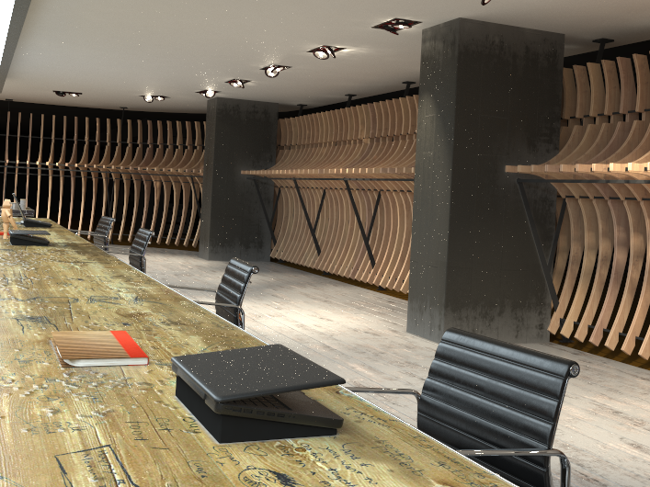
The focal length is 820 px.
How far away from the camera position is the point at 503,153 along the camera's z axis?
7066mm

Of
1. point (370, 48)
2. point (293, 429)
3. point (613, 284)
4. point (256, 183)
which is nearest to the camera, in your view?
point (293, 429)

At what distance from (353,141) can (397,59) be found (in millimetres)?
2948

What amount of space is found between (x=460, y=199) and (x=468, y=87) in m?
0.96

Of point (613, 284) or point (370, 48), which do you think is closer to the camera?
point (613, 284)

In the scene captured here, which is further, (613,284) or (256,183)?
(256,183)

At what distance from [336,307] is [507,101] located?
10.0 ft

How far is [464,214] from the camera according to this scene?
6953 millimetres

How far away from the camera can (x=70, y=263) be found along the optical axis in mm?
4605

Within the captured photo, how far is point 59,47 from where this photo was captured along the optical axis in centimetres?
943

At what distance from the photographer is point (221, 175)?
13.8m

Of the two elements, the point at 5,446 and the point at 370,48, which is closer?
the point at 5,446

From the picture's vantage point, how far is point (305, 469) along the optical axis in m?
1.39

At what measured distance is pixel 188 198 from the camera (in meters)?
16.1

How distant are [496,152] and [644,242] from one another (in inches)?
56.0

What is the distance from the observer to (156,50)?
30.6ft

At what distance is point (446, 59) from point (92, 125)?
18842mm

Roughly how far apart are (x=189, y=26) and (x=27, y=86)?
702 cm

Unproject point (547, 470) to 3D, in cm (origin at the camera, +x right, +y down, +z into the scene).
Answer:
(50, 50, 186)

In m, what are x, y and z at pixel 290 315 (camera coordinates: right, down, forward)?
(-0.35, 0.71, 8.13)

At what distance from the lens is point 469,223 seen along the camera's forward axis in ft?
22.9

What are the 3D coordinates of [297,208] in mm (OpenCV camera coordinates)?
(-467, -603, 13799)

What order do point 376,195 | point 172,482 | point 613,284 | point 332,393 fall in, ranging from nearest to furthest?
1. point 172,482
2. point 332,393
3. point 613,284
4. point 376,195
